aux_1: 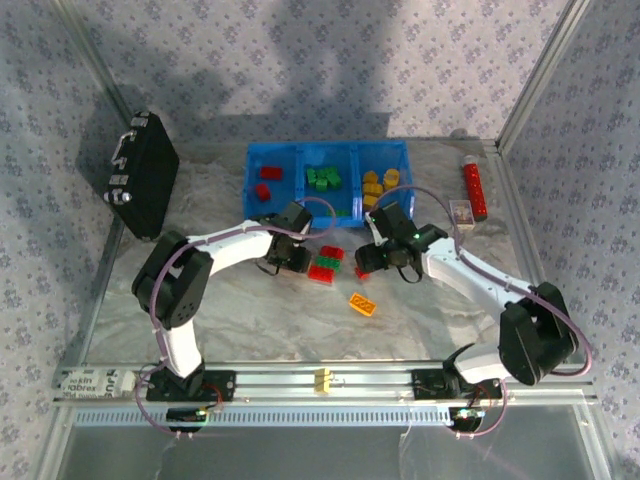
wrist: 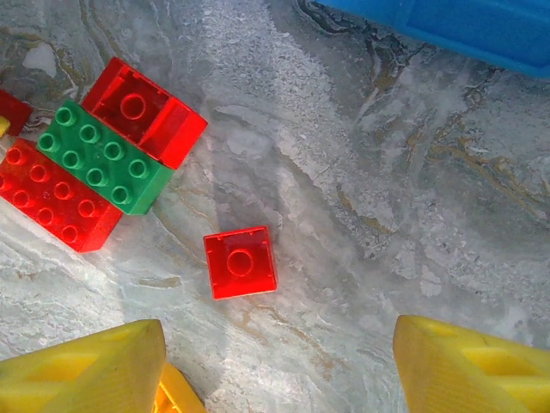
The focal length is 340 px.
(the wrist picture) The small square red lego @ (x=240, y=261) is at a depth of 16.5 cm.
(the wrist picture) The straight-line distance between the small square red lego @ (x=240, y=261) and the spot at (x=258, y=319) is 4.2 cm.
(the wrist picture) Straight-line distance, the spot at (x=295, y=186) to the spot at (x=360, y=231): 4.3 cm.
